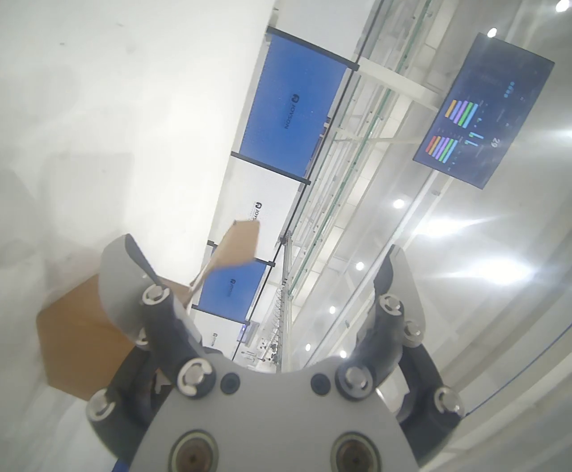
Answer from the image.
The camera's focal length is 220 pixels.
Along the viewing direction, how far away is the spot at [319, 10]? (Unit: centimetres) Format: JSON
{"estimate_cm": 226.9}

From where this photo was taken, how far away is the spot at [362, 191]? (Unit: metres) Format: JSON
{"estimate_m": 5.523}

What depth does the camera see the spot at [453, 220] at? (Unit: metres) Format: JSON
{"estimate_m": 3.919}

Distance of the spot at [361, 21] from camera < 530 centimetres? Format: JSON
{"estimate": true}

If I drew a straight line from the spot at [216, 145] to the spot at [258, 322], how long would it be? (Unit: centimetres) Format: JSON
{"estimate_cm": 653.0}

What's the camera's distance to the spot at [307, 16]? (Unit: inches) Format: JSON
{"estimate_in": 90.8}

